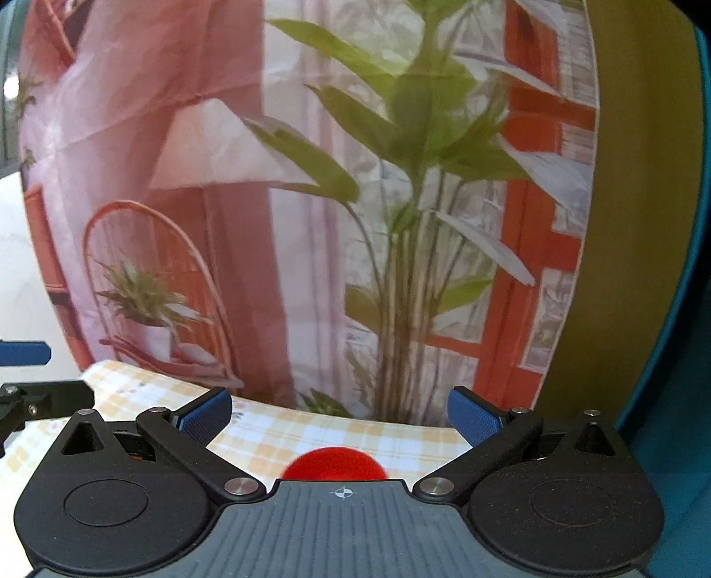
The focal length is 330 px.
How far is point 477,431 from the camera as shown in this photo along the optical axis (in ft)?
0.345

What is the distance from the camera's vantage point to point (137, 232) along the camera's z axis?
0.502m

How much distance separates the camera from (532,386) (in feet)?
1.379

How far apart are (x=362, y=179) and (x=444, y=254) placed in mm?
131

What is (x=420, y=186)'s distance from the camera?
1.146 feet

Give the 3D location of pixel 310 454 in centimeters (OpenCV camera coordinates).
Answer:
(-3.3, 16.2, 35.4)

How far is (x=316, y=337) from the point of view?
0.501m

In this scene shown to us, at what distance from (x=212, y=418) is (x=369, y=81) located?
0.364 m

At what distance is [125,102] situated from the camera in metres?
0.384

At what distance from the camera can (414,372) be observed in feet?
1.550

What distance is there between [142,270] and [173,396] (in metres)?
0.241

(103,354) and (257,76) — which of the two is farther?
(103,354)

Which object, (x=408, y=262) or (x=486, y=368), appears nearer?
(x=408, y=262)

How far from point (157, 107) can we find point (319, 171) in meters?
0.289

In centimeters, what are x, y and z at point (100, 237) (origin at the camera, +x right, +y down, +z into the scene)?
(-49.3, -15.2, 54.1)

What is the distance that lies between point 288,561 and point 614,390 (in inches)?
25.87

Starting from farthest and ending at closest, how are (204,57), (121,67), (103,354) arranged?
(103,354), (121,67), (204,57)

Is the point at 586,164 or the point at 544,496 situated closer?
the point at 544,496

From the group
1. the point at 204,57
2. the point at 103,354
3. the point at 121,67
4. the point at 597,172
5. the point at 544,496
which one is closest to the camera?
the point at 544,496

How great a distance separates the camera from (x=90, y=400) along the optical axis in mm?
135

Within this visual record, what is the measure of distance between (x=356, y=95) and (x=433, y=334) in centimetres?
31.5

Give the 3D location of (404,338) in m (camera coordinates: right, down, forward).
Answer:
(0.088, 0.037, 0.451)

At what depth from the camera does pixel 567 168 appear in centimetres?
28.2
